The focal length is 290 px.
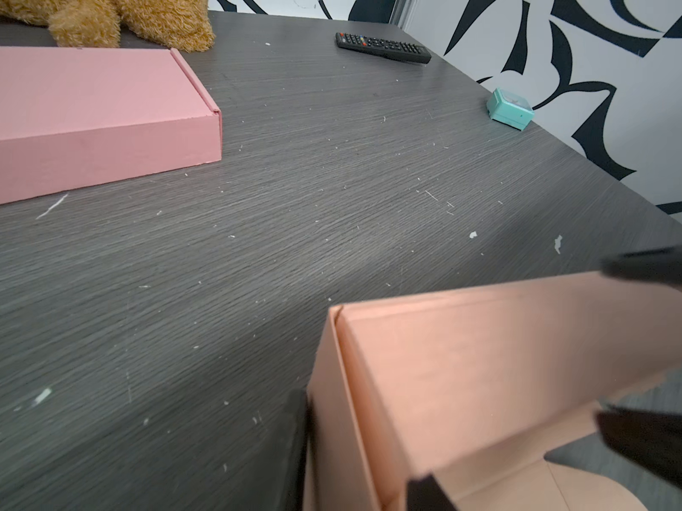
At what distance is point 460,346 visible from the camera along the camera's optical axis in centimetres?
7.4

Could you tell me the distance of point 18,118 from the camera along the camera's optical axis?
0.538ft

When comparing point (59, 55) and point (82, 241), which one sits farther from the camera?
point (59, 55)

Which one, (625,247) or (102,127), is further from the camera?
(625,247)

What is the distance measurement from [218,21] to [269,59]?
112 mm

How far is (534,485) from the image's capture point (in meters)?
0.164

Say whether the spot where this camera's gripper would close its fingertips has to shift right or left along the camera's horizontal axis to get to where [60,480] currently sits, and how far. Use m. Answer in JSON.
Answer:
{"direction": "left", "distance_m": 0.114}

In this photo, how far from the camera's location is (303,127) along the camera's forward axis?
0.314 meters

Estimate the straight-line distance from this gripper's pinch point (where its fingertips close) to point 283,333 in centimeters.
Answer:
9.0

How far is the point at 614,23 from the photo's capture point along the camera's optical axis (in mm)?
450

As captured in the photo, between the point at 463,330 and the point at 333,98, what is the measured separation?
0.363 m

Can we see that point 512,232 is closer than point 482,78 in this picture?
Yes

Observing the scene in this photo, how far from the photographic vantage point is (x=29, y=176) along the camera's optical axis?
0.569 ft

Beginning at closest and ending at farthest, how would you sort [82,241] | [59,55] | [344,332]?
[344,332] → [82,241] → [59,55]

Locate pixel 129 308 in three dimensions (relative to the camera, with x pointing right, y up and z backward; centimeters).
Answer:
(-12.1, -2.8, -16.3)

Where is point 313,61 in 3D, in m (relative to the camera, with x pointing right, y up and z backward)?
(-0.041, 0.272, -0.417)

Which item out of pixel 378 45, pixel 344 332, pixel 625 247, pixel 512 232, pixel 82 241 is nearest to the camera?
pixel 344 332

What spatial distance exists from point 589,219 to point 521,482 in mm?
336

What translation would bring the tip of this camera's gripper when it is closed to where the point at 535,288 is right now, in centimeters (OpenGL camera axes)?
(6.9, 3.7, -0.5)

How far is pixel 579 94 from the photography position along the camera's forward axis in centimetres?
51.2

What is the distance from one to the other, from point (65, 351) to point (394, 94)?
451mm

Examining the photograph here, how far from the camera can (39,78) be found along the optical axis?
18.6 centimetres

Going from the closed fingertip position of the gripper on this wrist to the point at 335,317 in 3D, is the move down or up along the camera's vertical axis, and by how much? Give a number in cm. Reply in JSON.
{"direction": "up", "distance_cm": 3.2}

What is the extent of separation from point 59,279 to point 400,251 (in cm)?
22.9

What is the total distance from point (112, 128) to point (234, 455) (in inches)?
7.84

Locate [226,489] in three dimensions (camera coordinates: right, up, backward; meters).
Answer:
(-0.052, -0.099, -0.133)

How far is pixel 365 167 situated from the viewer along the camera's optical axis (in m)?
0.301
